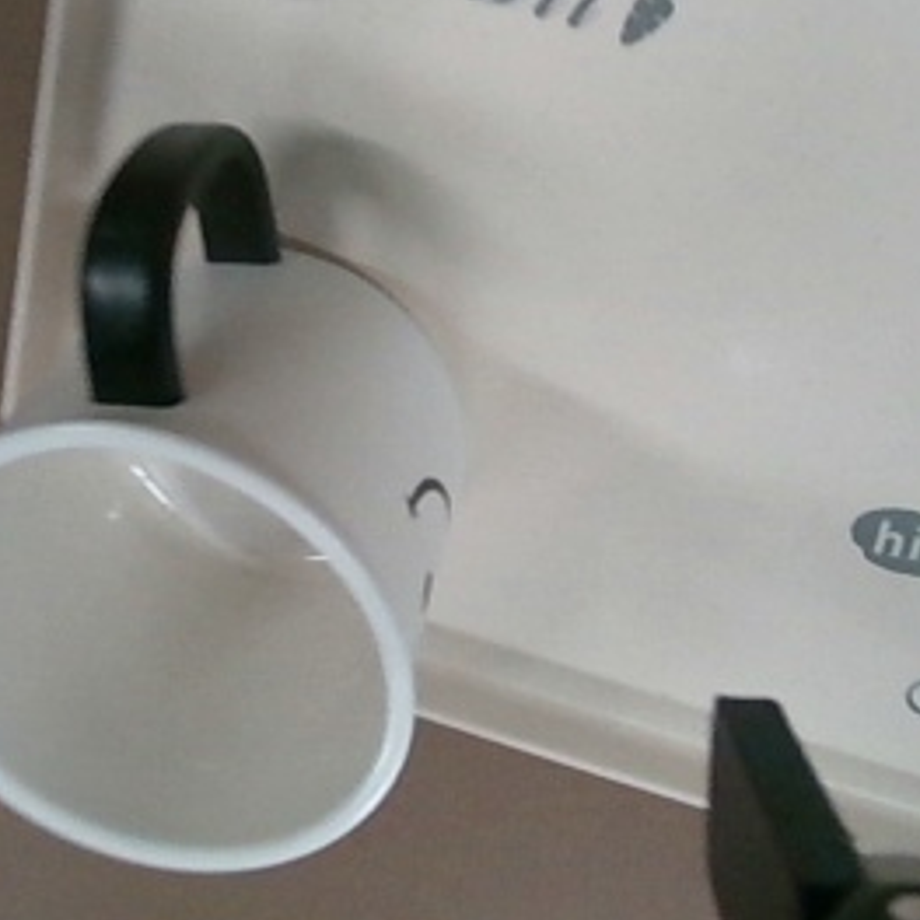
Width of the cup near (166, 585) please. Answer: Measured across, the cup near (166, 585) comes to 0.076 metres.
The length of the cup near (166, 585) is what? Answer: In the real world, the longest dimension of the cup near (166, 585) is about 0.121 metres.
